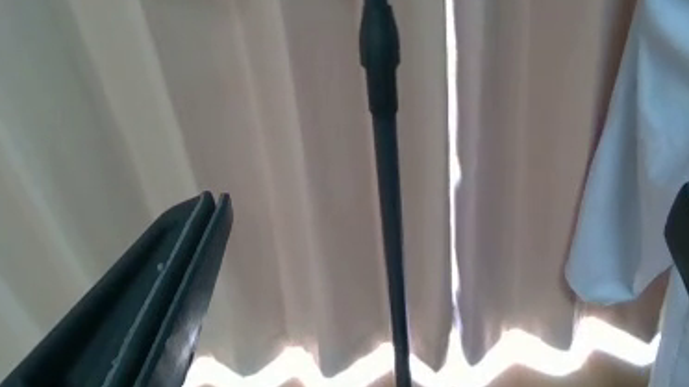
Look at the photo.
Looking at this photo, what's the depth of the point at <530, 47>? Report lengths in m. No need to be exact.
0.74 m
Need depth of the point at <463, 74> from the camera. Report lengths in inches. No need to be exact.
29 in
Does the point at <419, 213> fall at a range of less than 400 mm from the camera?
No
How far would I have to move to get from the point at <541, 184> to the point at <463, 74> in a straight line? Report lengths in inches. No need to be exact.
9 in
